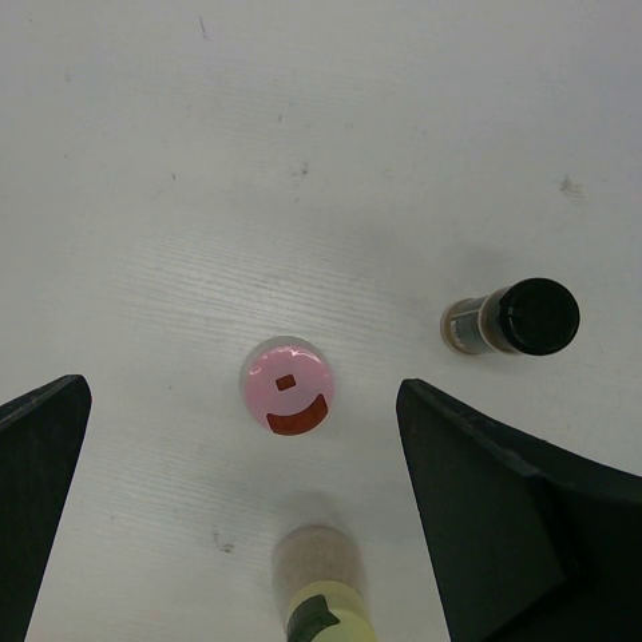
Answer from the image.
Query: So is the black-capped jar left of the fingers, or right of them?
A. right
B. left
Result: A
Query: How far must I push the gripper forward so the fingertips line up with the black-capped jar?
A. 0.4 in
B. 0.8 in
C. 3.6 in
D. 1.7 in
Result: C
